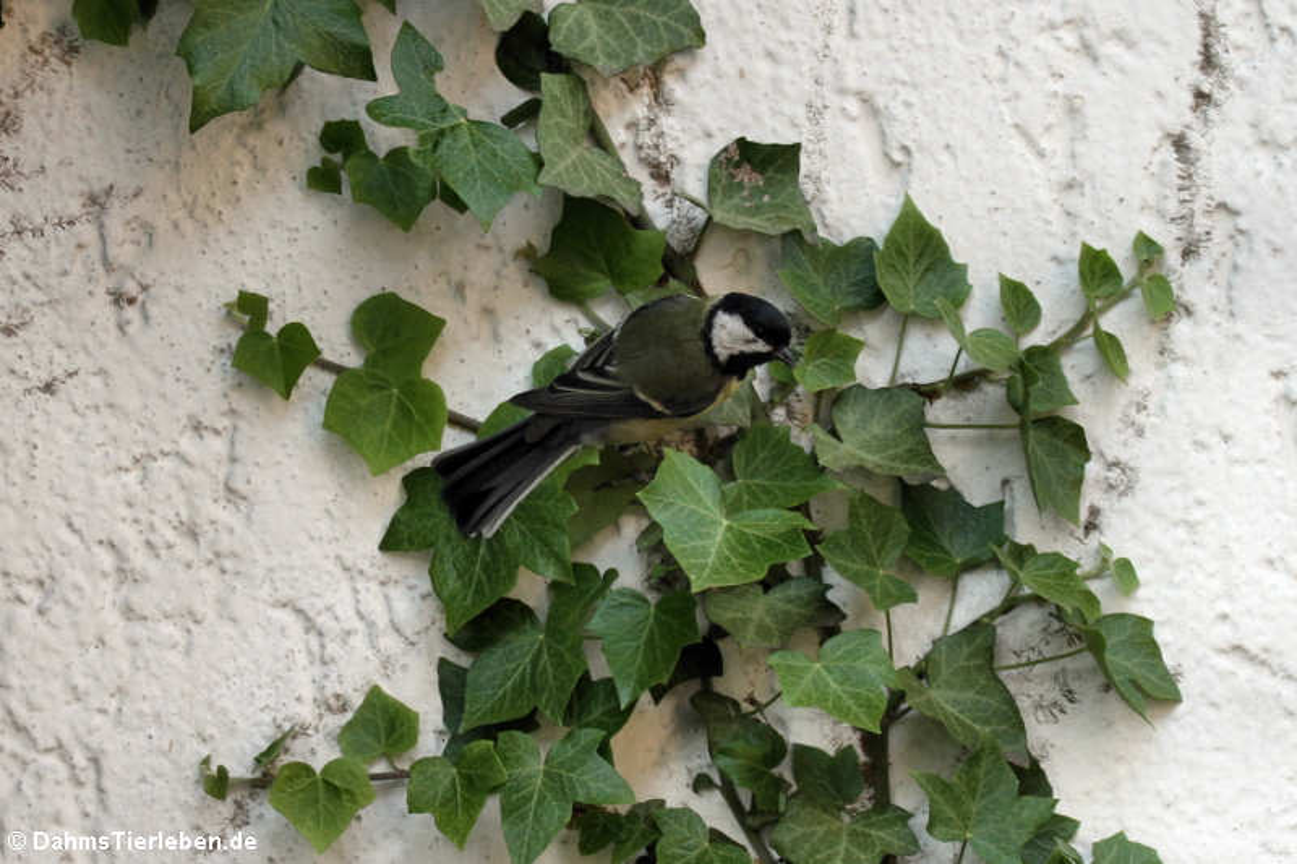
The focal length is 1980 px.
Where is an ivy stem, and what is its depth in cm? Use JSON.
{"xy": [1041, 660], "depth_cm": 68.7}
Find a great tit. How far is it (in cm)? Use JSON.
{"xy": [615, 397], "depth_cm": 68.4}
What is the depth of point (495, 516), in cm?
68.7
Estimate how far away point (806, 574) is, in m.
0.710
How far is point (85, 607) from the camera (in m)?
0.698
